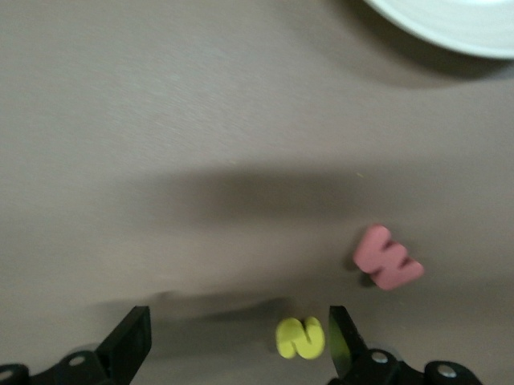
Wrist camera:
What left/right and up/down correction puts the yellow arch letter near (303, 340) dead ahead of the jaws?
0.034 m right / 0.016 m down
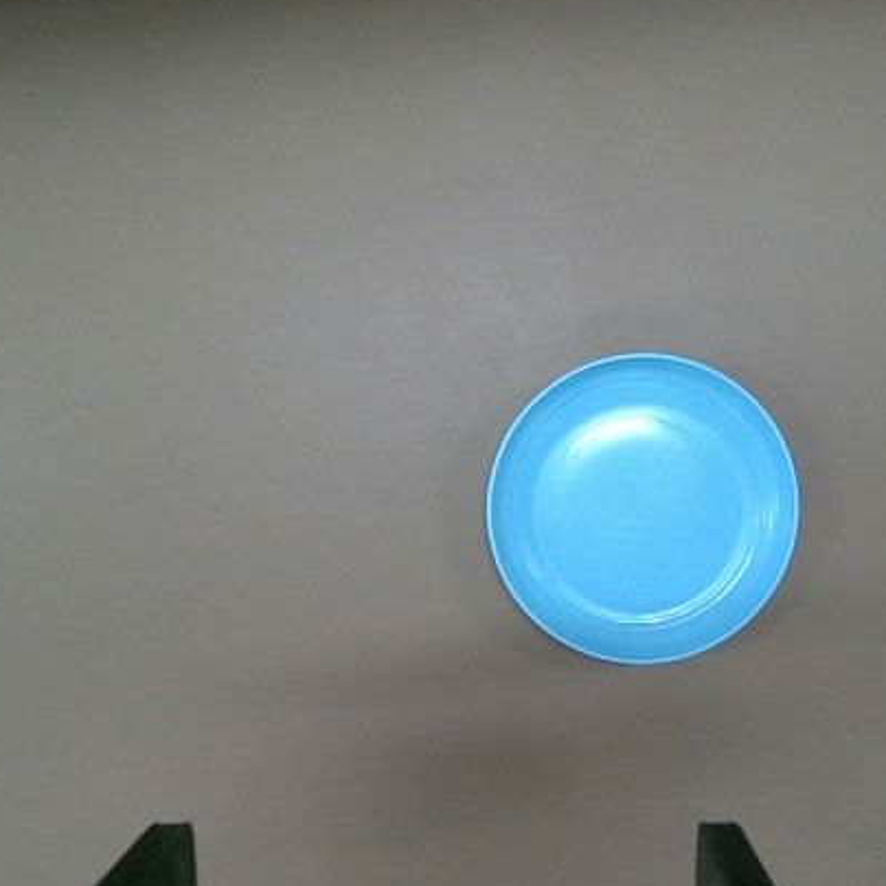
What left/right and up/down correction puts the blue plate near (643, 483) dead ahead of the jaws?
0.101 m right / 0.052 m up
